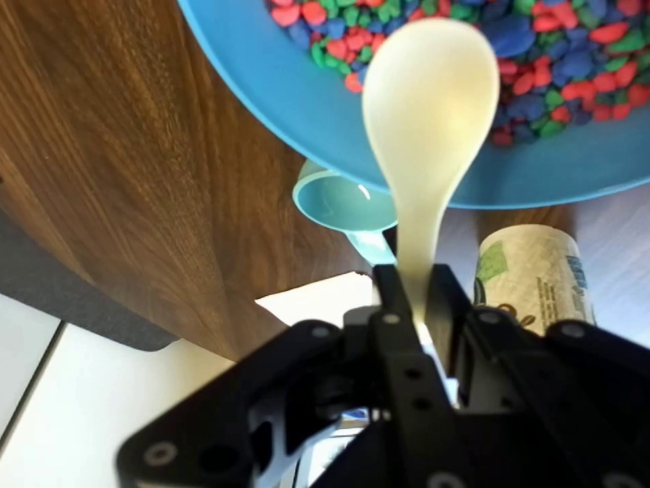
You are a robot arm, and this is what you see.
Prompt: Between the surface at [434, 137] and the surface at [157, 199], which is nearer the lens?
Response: The surface at [434, 137]

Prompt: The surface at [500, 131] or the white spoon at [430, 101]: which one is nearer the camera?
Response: The white spoon at [430, 101]

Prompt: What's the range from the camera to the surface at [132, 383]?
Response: Roughly 1757 mm

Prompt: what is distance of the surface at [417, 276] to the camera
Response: Roughly 160 mm

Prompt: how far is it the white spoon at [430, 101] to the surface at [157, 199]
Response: Roughly 265 mm

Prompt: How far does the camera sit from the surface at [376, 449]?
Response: Roughly 86 mm

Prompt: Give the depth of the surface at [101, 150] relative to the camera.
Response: Roughly 324 mm

